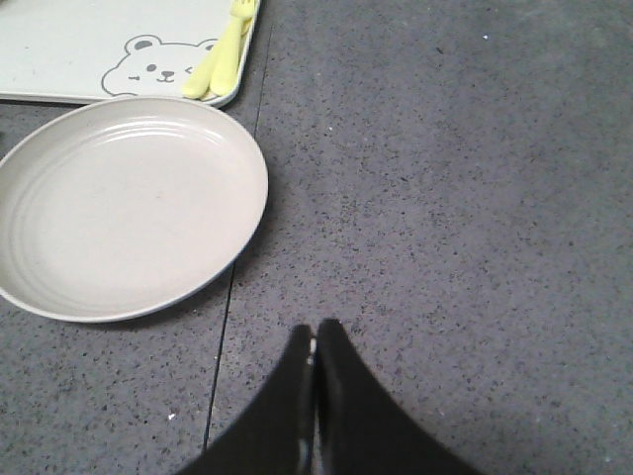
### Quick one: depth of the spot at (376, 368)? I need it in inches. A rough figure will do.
~11 inches

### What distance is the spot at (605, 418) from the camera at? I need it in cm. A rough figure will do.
~26 centimeters

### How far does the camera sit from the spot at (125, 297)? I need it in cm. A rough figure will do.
~31 centimeters

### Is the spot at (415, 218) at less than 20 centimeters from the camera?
no

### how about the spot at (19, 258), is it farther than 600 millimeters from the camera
no

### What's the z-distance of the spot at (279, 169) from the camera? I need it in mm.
~380 millimeters

